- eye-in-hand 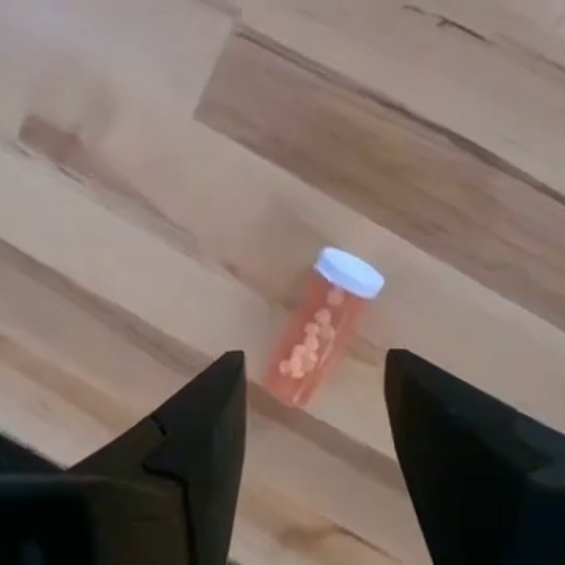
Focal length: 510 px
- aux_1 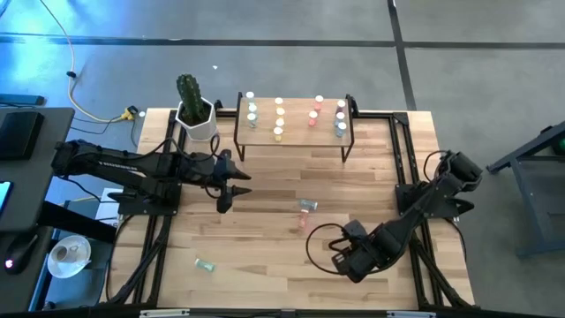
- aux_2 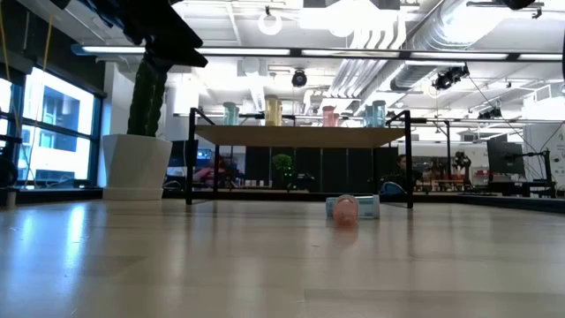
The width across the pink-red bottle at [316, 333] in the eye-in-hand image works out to 2.6 centimetres.
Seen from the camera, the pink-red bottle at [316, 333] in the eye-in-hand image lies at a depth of 21.8 centimetres.
